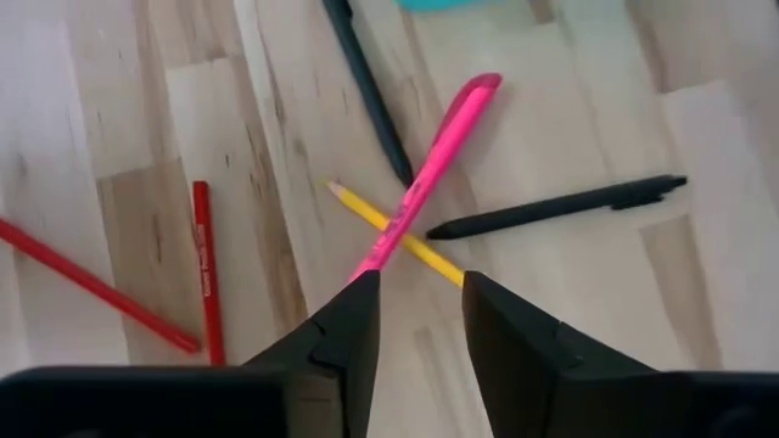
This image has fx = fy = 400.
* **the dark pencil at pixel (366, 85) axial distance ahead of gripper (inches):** 5
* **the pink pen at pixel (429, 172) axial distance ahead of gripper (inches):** 4
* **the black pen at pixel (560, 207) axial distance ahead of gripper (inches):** 4
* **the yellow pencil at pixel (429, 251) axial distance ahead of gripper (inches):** 3
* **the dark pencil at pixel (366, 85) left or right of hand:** left
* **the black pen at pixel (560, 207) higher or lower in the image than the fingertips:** higher
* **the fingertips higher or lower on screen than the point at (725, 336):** higher
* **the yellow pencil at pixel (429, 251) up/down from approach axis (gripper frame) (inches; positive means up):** -1
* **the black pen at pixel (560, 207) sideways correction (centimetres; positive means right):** 8
